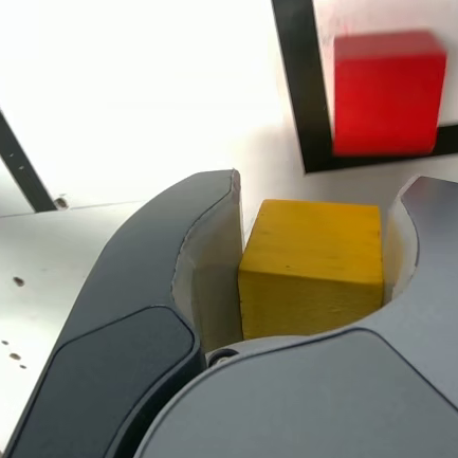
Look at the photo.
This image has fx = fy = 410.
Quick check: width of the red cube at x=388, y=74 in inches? 1.5 in
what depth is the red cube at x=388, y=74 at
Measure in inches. 6.0 in
